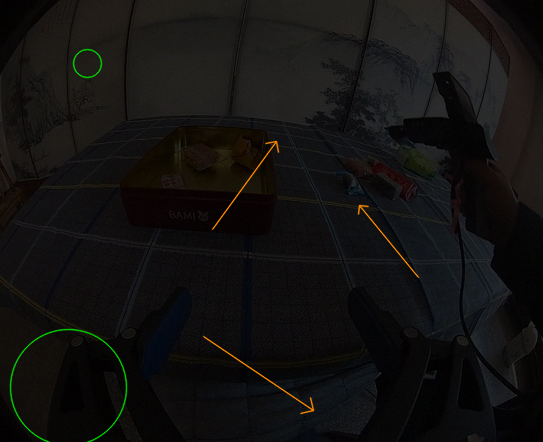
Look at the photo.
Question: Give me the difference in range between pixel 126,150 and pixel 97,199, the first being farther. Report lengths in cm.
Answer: 13.1 cm

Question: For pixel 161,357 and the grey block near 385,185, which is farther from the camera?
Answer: the grey block near 385,185

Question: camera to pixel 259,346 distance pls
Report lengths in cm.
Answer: 14.3 cm

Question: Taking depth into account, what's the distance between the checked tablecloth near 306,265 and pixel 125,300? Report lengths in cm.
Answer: 17.9 cm

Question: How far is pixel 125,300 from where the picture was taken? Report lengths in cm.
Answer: 14.4 cm

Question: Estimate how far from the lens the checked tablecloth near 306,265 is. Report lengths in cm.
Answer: 21.0 cm

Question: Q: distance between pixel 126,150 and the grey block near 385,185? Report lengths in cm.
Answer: 55.9 cm

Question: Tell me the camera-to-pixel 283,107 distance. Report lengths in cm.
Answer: 75.8 cm

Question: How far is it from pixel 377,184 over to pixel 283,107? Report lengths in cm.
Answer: 58.9 cm

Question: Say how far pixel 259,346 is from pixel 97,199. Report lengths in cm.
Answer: 29.8 cm

